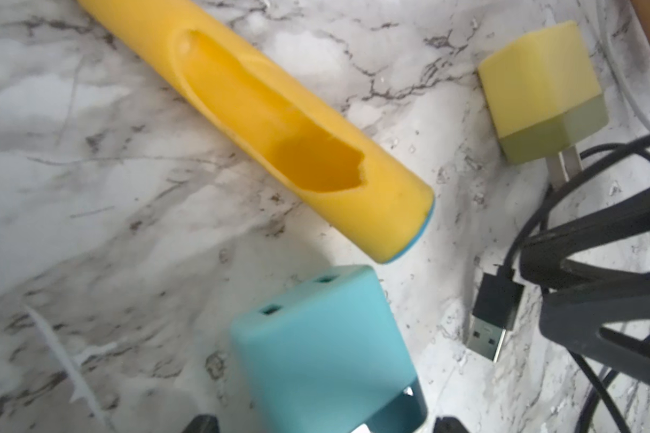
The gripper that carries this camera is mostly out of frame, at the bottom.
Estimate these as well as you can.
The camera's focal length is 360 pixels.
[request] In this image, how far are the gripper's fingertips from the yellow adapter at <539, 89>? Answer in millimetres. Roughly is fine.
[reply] 138
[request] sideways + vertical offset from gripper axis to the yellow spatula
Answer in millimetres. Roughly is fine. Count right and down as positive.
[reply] -18, -75
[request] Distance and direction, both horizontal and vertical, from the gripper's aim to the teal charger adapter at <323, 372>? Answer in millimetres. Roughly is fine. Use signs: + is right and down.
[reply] 0, -18
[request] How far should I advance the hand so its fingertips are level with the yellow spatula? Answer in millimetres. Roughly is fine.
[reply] 32
